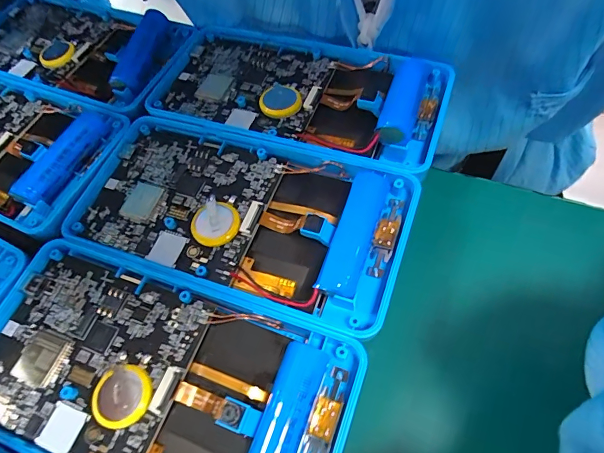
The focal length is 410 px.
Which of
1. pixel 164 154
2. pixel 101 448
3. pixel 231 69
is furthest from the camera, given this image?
pixel 231 69

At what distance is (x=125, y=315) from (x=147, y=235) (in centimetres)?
3.4

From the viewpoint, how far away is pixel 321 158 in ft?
0.581

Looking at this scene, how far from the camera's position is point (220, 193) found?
177 millimetres

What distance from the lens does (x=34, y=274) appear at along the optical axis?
167 mm

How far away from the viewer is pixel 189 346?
0.482ft

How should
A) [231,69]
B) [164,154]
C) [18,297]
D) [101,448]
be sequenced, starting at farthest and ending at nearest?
[231,69] > [164,154] > [18,297] > [101,448]

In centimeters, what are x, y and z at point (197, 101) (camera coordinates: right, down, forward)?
(-5.2, -6.3, 20.4)

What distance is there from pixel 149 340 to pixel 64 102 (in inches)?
5.74

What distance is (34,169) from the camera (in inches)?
7.24

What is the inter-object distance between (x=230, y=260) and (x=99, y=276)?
0.055m

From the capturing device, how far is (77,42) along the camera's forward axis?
0.240m

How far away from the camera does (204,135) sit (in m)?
0.191

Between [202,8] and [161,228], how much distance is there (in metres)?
0.131

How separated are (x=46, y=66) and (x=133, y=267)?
14.9 centimetres

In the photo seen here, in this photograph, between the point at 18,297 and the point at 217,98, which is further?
the point at 217,98

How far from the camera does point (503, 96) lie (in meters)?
0.215

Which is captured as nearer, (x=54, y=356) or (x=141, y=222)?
(x=54, y=356)

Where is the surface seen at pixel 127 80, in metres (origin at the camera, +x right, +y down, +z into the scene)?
(-0.090, -0.075, 0.210)

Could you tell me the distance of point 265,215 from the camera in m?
0.169

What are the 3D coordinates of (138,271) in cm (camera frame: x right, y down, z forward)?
(-6.5, 1.8, 16.2)

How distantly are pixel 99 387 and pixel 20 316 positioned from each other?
51mm

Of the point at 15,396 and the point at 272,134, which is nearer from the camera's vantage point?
the point at 15,396
